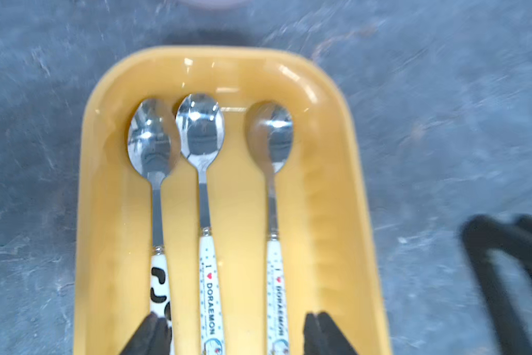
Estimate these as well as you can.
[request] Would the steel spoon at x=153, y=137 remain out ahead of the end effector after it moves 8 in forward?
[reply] no
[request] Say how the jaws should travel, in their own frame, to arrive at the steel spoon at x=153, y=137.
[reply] The hand-frame displacement from the fingertips to the steel spoon at x=153, y=137 is 56 mm to the left, 24 mm down and 151 mm forward.
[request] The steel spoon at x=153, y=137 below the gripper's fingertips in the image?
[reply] No.
